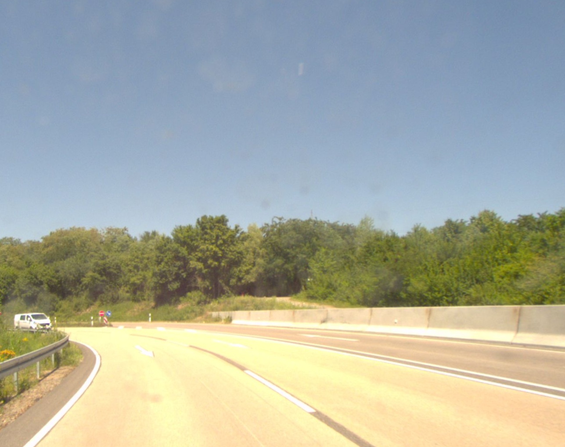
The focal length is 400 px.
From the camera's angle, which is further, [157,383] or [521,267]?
[521,267]

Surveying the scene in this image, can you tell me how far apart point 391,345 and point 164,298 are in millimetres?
50312

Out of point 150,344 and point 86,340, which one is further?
point 86,340

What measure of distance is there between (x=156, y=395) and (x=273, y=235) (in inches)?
2543

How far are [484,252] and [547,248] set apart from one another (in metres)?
4.01

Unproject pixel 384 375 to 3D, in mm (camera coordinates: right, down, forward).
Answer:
(2160, 3287, 9059)

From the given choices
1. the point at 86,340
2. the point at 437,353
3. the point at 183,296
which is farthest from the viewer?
the point at 183,296

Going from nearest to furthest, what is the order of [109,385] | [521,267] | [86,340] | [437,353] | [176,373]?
[109,385], [176,373], [437,353], [86,340], [521,267]

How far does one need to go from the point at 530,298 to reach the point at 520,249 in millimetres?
12116

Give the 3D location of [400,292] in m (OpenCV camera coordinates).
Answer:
(9.97, 6.32, 39.04)

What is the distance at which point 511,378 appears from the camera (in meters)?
8.81

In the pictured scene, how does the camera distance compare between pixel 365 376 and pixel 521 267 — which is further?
pixel 521 267

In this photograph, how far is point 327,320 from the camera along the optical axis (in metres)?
22.8

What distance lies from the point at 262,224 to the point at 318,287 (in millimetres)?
22819

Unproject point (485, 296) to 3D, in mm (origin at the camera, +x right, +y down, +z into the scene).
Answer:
(14322, 5738, 33897)

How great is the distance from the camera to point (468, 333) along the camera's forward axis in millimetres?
14996

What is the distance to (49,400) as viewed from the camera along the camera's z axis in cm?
662

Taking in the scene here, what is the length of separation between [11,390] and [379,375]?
800cm

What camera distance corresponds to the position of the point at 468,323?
15.1 m

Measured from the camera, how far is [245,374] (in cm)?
948

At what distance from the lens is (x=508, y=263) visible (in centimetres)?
3773

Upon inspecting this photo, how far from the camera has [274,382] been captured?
8.35 m

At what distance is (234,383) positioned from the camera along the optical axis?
8.22 meters
